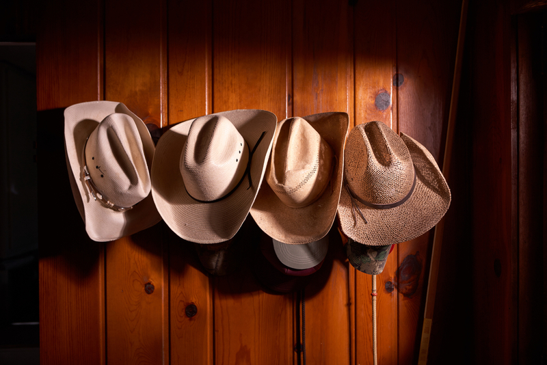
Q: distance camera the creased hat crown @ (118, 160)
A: 0.700m
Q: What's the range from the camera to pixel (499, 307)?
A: 0.845m
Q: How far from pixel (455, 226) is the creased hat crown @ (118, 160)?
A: 1.000m
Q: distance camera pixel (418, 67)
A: 0.940m
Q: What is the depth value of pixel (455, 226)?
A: 0.954m
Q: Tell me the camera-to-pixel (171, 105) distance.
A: 0.913m
